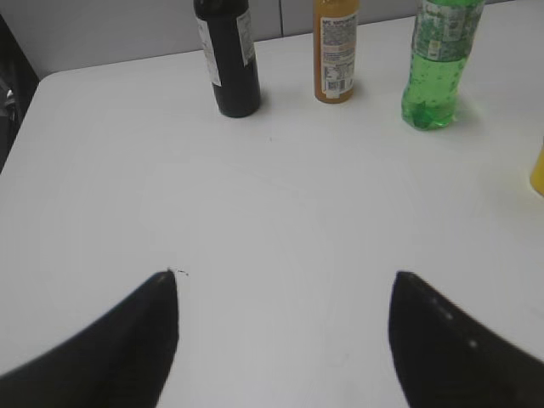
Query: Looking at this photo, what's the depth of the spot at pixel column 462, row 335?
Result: 8.4 centimetres
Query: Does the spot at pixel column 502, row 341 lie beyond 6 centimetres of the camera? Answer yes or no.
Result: yes
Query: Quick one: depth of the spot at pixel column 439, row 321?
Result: 9.0 centimetres
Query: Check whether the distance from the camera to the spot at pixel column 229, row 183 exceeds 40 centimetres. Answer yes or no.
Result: yes
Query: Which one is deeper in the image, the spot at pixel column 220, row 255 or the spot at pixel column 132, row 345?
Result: the spot at pixel column 220, row 255
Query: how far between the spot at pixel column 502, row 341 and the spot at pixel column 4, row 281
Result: 45.5 centimetres
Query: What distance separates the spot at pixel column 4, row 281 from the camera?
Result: 41.1 centimetres
